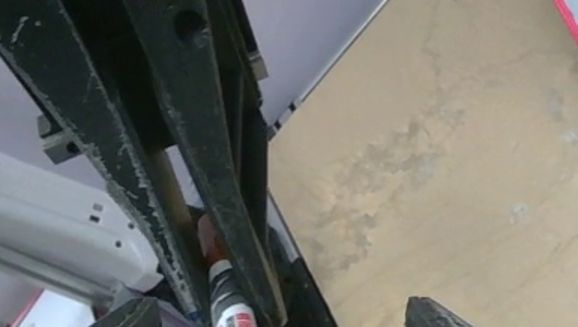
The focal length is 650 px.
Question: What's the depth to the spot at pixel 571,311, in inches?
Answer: I'd estimate 16.7 in.

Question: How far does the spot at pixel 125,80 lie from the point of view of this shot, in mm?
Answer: I'd estimate 172 mm.

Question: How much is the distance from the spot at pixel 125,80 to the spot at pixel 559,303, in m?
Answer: Looks like 0.363 m.

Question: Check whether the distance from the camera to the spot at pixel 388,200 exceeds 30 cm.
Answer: yep

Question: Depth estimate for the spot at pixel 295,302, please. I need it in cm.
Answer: It's about 61.4 cm away.

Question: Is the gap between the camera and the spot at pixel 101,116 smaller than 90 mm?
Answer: nope

